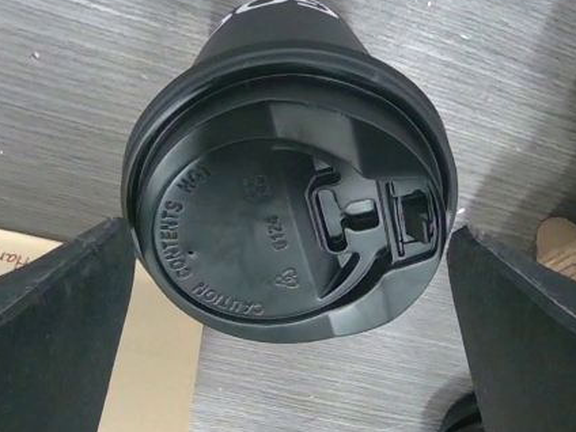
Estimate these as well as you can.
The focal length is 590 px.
- Looking at the lid at (290, 197), how wide is it?
- approx. 7.2 centimetres
- How far back from the lens is the lid at (290, 197)?
- approx. 13.4 centimetres
